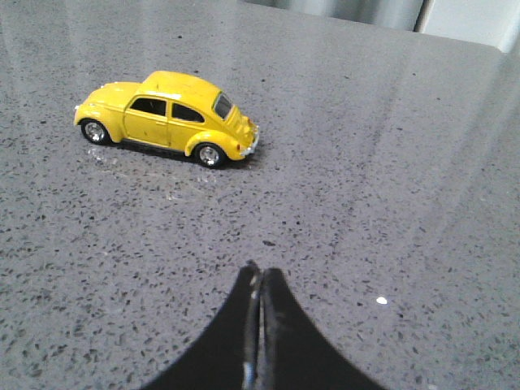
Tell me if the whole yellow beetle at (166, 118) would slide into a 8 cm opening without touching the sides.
yes
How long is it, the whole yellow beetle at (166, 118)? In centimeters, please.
It's about 10.5 cm long.
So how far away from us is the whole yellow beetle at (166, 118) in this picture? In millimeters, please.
Depth: 226 mm.
